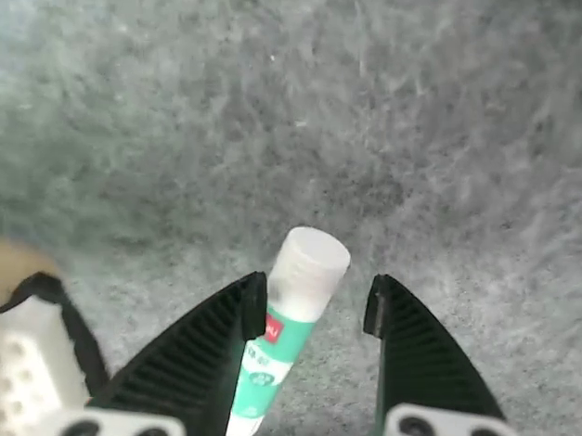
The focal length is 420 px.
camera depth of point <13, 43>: 112 millimeters
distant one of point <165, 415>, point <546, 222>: point <546, 222>
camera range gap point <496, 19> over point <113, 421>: 34 millimeters
